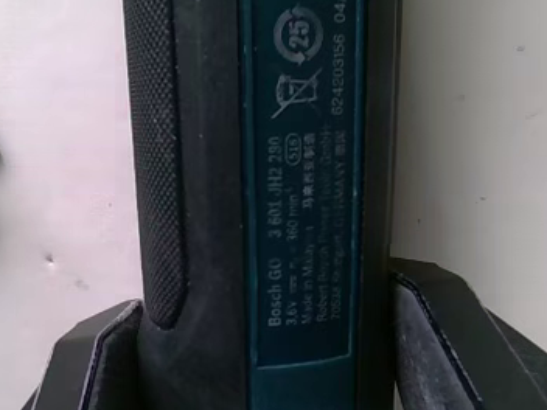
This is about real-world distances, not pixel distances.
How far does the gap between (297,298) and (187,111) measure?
2.5 centimetres

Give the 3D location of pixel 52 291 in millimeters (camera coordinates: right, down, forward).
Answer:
(-43, 17, 114)

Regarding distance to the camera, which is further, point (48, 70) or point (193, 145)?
point (48, 70)

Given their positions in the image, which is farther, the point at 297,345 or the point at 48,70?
the point at 48,70

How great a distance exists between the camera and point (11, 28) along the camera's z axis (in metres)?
0.11

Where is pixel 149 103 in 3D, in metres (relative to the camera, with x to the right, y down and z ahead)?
(-0.015, -0.012, 0.072)

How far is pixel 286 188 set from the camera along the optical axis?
0.07m

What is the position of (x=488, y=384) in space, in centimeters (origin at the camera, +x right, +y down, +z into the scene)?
(2.3, 1.9, 6.4)

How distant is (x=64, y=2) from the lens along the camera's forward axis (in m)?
0.11

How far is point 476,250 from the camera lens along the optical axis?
10.0 cm

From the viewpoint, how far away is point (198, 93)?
68 millimetres

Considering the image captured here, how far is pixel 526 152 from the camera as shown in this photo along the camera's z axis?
0.318 feet

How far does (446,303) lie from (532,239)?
30mm

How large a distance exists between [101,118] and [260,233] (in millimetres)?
51

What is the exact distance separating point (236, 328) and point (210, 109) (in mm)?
26

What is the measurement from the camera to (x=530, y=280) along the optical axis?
9.9 cm

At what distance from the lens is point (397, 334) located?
0.272 feet

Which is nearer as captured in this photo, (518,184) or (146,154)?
(146,154)

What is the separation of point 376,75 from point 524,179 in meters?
0.04

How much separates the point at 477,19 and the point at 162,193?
56mm

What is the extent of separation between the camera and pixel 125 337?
0.08 meters
